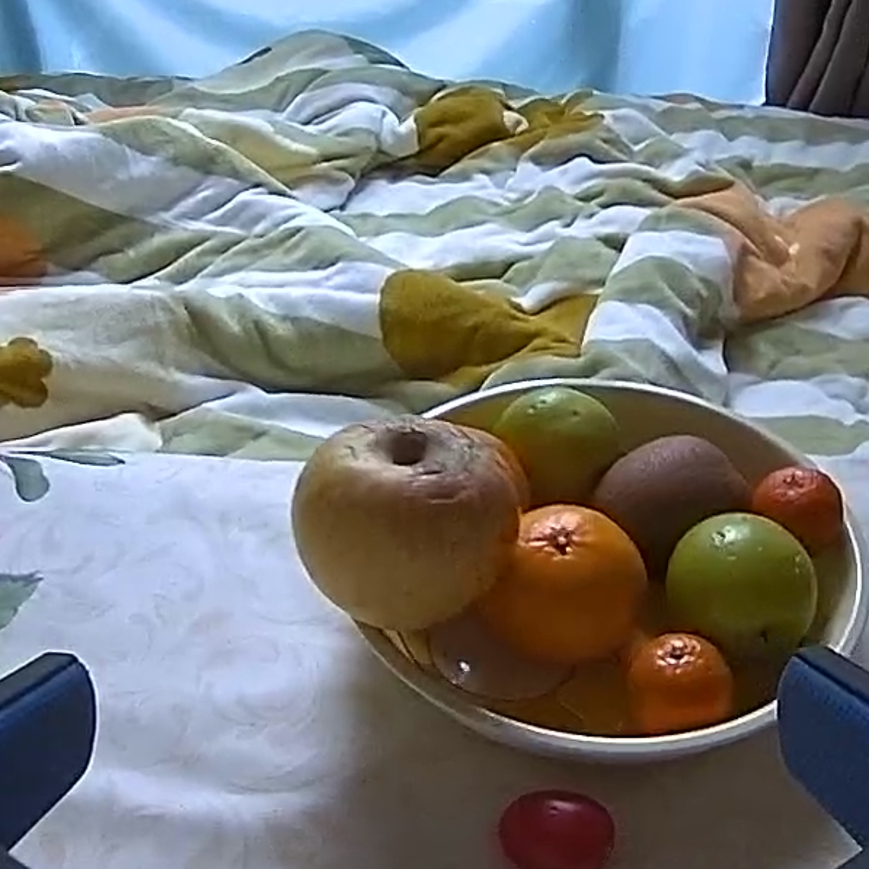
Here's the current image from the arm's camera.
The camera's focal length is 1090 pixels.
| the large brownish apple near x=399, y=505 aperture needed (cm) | 6.7 |
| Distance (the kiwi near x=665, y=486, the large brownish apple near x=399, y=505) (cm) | 12.4 |
